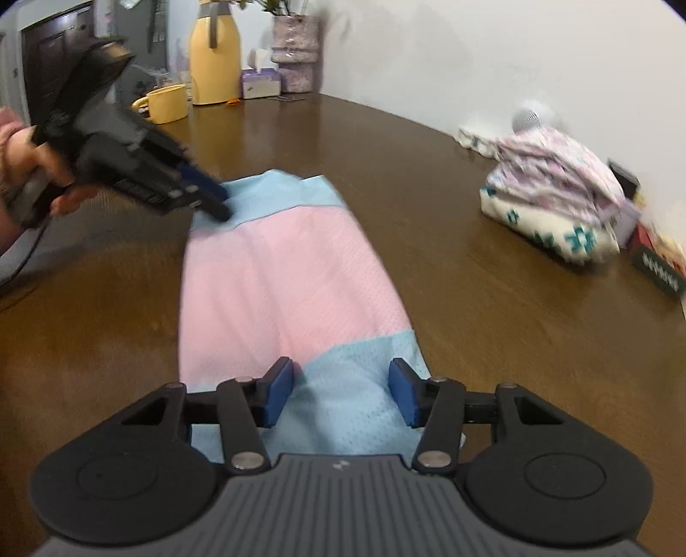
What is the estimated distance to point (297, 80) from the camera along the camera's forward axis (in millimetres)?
752

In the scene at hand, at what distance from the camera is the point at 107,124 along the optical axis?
0.568 feet

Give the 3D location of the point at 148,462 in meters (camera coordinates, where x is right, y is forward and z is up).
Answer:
(-0.038, 0.048, -0.034)

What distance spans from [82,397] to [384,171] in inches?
15.36

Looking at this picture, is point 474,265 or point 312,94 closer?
point 474,265

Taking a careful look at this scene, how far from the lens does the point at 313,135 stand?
18.81 inches

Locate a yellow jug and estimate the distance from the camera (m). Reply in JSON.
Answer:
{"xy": [215, 60], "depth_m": 0.593}

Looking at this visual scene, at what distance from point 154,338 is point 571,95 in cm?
62.0

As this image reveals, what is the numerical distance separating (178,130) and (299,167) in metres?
0.34

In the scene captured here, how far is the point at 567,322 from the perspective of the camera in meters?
0.22

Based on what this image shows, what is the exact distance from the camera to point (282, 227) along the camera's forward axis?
0.25 m

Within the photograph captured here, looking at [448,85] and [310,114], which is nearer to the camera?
[448,85]

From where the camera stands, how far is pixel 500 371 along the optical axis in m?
0.18

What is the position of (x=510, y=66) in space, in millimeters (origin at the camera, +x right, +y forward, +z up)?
(295, 400, 390)

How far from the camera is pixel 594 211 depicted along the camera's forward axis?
223 mm

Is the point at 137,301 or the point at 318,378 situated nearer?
the point at 318,378

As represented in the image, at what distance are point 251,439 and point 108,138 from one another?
0.778ft

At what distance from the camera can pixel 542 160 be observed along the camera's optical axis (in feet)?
0.80
